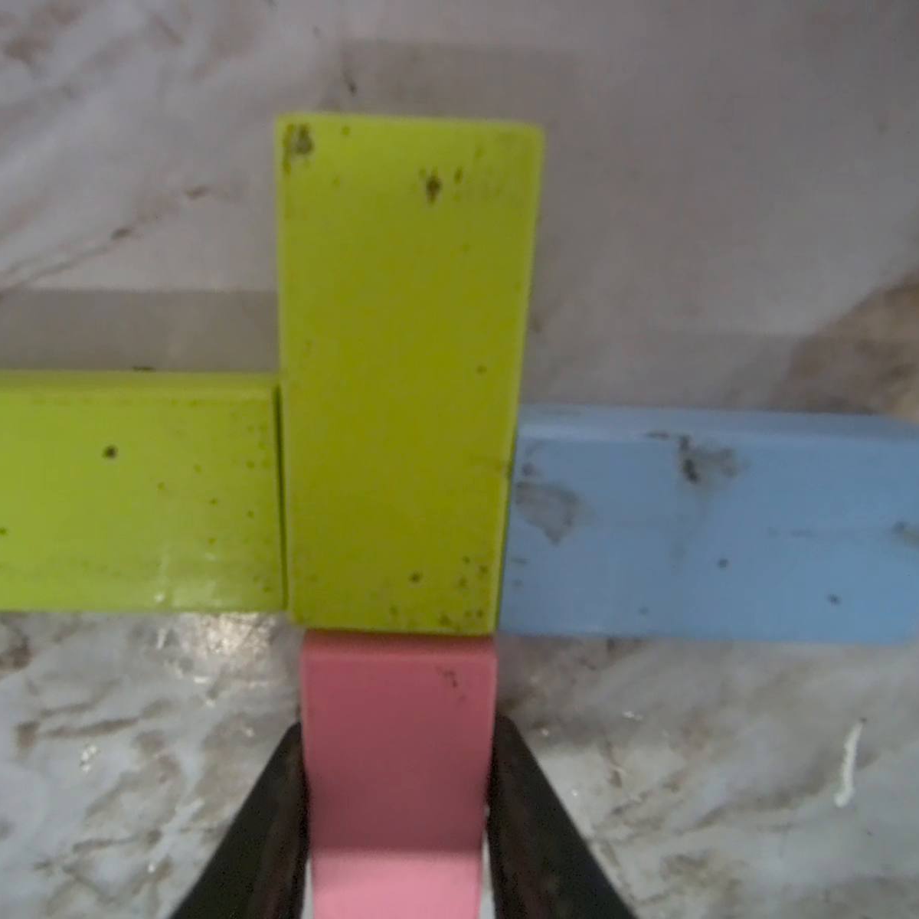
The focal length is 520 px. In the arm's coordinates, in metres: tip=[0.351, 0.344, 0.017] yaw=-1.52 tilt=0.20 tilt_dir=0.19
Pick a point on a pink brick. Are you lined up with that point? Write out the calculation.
Pink brick: pixel (399, 740)
Going straight down, the gripper lands at: (406, 749)
Offset right in the image ≈ -0.001 m
Offset up in the image ≈ 0.017 m
Image right, in the arm's axes = (cos(yaw), sin(yaw)) = (cos(-1.52), sin(-1.52)) = (0.051, -0.999)
Image up, in the arm's axes = (-sin(yaw), cos(yaw)) = (0.999, 0.051)
Move = offset right · image right + offset up · image up = -0.001 · (0.051, -0.999) + 0.017 · (0.999, 0.051) = (0.017, 0.002) m
New position = tip + move = (0.351, 0.344) + (0.017, 0.002) = (0.368, 0.346) m
Length of the move = √(0.017² + 0.002²) = 0.017 m
Lined up (within 0.02 m)? 0.017 < 0.02, so yes
